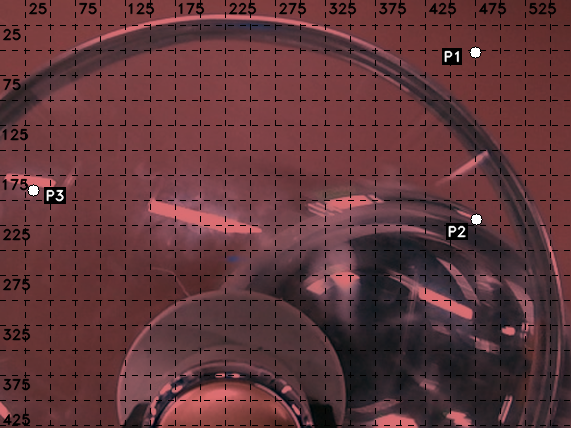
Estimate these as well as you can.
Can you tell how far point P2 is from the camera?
20.1 centimetres
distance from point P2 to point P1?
28.5 centimetres
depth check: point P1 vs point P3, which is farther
point P1
